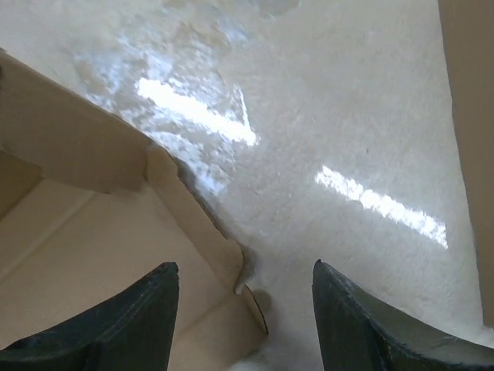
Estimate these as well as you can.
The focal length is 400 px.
The axial distance from the jaws to the box at column 51, row 204 is 5.4 centimeters.
The box at column 51, row 204 is positioned to the gripper's left.
